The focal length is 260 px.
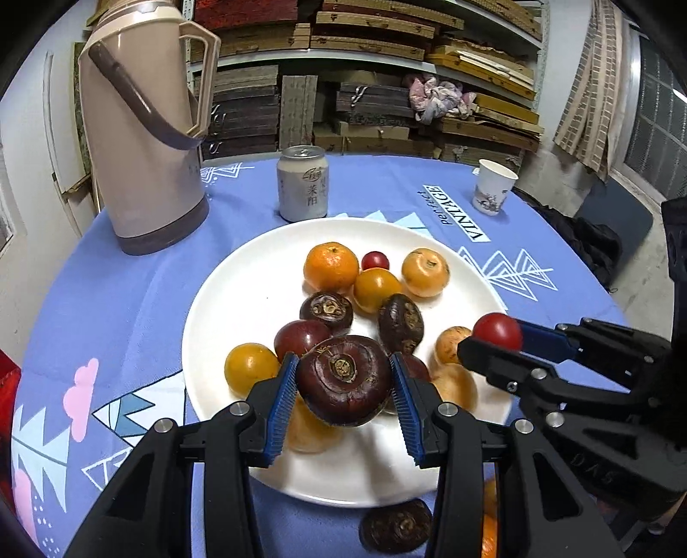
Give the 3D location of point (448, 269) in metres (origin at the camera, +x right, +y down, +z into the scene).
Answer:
(0.093, -0.020, 0.225)

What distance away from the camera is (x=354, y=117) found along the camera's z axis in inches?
41.17

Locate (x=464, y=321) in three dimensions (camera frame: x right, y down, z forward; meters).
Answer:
(0.109, 0.027, 0.221)

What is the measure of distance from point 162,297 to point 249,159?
112.2 centimetres

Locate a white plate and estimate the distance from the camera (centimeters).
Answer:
(223, 309), 20.1 centimeters

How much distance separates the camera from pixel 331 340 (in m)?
0.117

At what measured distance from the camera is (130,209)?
0.232 meters

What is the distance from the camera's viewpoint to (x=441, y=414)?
0.074 meters

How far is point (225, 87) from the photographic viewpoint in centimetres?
82.5

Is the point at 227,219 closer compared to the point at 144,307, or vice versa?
the point at 144,307

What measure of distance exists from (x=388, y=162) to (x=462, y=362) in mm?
498

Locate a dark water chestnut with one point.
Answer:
(344, 380)

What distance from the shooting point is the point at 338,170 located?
1.490 feet

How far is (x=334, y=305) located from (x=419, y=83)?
133.7 centimetres

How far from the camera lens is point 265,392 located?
0.089m

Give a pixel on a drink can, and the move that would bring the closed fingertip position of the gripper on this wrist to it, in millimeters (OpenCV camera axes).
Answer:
(303, 183), offset (-47, -161, 153)

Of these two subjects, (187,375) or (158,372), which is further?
(158,372)

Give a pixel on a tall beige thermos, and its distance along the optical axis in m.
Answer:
(146, 142), 0.190 m

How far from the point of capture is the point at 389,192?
16.02 inches

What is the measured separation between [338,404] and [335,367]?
0.016 metres

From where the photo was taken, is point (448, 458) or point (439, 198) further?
point (439, 198)

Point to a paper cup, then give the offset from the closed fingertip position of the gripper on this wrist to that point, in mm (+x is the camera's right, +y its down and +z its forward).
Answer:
(492,191), offset (245, -202, 236)
